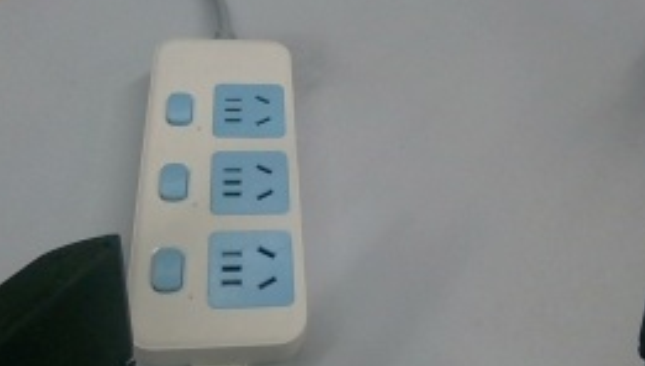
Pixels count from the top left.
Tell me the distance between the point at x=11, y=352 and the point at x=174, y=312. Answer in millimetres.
About 154 millimeters

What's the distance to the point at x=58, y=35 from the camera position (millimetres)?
About 320 millimeters

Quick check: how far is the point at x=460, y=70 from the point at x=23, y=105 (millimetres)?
About 252 millimeters

